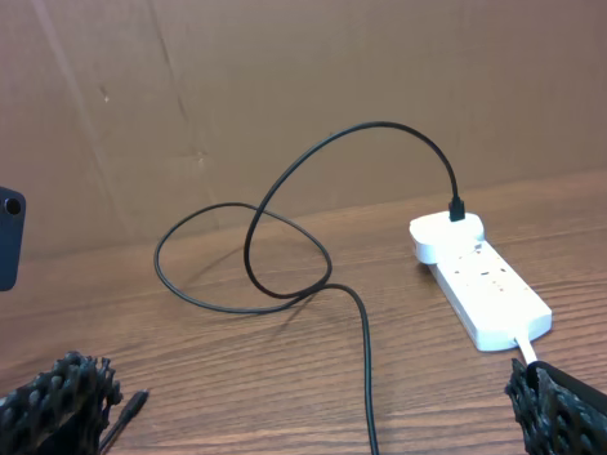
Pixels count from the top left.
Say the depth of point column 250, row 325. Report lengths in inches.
16.5 inches.

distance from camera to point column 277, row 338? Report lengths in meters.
Around 0.393 meters.

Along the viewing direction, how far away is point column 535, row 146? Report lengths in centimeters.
Approximately 57.6 centimeters.

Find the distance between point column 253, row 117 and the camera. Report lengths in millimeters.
577 millimeters or so.

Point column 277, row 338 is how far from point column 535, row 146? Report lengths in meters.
Around 0.453 meters.

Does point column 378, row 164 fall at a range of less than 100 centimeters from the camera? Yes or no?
yes

